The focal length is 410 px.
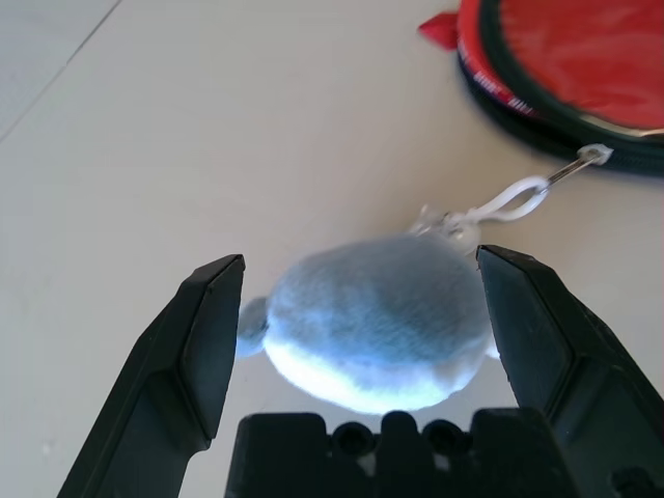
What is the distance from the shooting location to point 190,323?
3.50 inches

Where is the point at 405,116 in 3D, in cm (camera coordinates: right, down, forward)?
(4.2, -7.8, 23.7)

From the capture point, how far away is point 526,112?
20.6cm

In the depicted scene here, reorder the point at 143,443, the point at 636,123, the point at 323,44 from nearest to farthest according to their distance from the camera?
1. the point at 143,443
2. the point at 636,123
3. the point at 323,44

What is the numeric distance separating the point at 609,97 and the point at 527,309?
0.539ft

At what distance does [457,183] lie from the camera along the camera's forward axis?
0.213 meters

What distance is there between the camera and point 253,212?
23.6 cm

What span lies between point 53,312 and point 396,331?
212 mm

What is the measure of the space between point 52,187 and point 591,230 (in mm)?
329

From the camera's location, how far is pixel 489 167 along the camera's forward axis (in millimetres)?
212

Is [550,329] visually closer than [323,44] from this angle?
Yes

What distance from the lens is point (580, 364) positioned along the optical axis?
2.94 inches

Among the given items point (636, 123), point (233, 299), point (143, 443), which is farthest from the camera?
point (636, 123)

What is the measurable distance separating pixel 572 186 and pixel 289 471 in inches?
7.69

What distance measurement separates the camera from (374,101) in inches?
9.74

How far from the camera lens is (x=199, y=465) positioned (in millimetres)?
187

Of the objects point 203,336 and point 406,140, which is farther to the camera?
point 406,140

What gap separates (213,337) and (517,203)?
164mm

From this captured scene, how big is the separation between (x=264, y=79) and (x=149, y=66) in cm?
10.3

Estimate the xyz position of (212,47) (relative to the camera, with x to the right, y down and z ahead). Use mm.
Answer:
(-89, -152, 304)

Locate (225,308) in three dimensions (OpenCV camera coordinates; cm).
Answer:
(-2.8, 1.5, 11.0)

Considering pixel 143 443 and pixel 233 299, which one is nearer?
pixel 143 443

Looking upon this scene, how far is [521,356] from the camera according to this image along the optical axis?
95 millimetres
